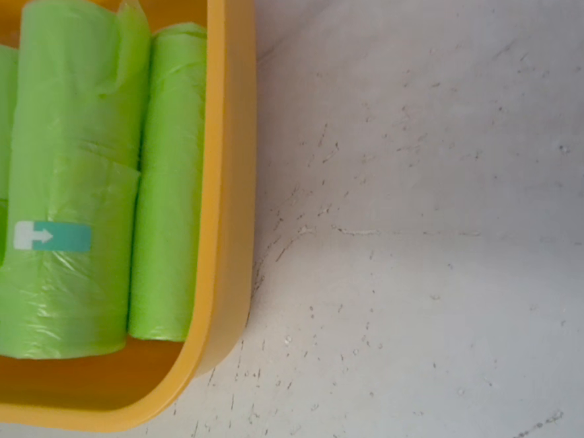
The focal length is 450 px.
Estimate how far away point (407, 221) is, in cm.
21.5
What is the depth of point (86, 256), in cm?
17.3
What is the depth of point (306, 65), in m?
0.245
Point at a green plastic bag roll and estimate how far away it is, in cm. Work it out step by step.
Position in the image: (82, 45)
Opposite edges: (57, 357), (88, 2)
Size in pixels = sqrt((88 - 57)^2 + (357 - 2)^2) = 356 px
Real size ≈ 12.9 cm
Depth = focal length * real size / size in pixels = 450 * 12.9 / 356 = 16.3 cm
